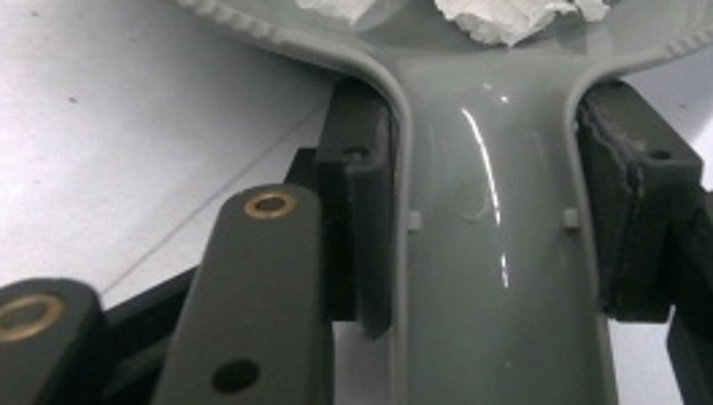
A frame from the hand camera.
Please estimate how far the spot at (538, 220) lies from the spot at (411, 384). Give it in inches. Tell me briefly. Somewhere around 1.2 in.
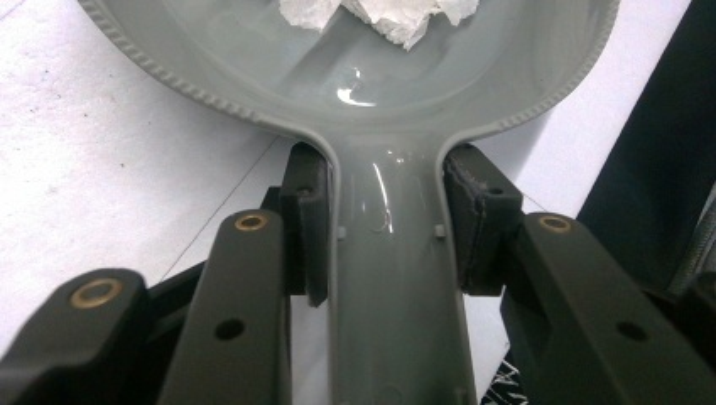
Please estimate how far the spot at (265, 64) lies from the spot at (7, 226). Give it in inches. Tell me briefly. Somewhere around 3.5 in.
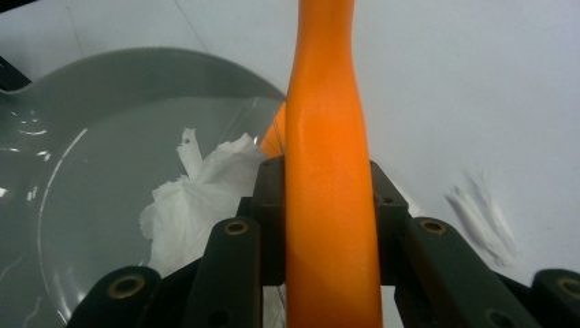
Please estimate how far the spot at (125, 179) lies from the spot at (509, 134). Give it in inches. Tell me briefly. Somewhere around 9.1 in.
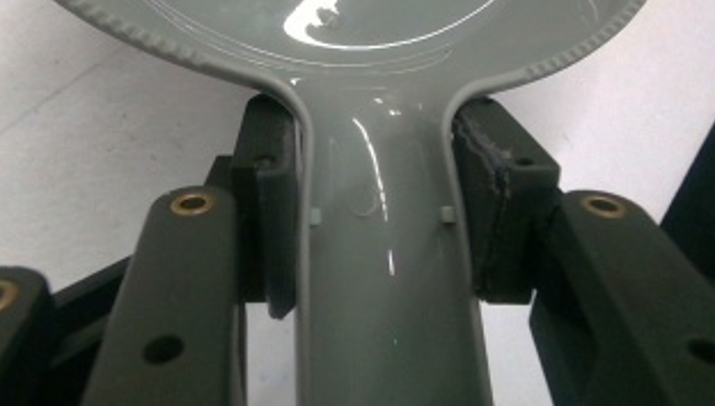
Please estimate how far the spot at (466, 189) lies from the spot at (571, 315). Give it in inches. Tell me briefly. Somewhere around 1.2 in.
